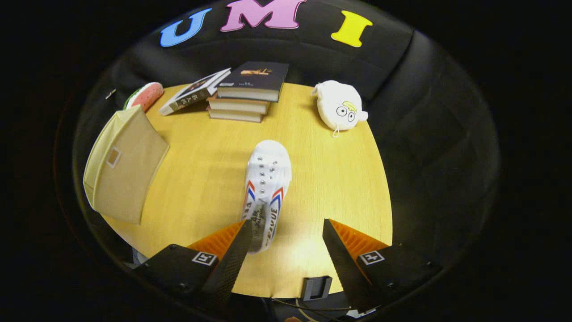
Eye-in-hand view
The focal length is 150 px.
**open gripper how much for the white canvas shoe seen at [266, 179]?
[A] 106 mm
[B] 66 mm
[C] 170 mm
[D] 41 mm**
B

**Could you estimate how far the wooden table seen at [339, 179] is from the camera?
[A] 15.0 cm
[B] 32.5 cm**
B

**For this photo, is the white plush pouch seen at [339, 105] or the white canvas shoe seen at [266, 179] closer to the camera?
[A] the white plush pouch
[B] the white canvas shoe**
B

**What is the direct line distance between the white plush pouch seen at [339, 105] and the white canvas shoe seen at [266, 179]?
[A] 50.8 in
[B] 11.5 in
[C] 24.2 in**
B

